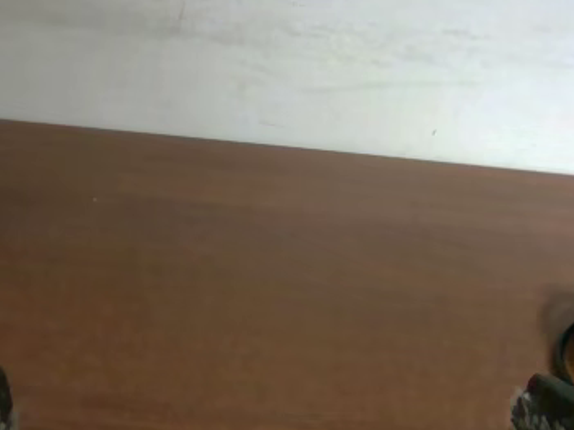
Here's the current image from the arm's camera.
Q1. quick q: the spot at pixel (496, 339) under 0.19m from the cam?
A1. no

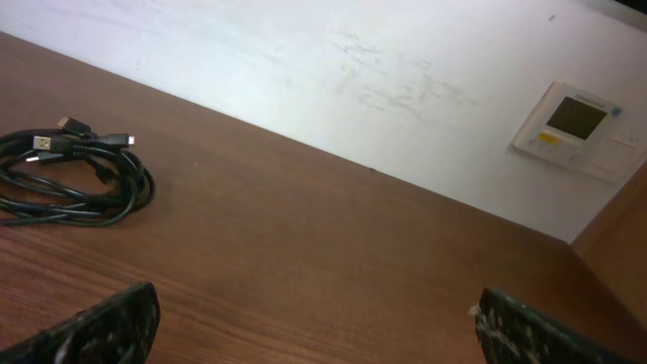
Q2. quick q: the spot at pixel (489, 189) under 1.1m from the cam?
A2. yes

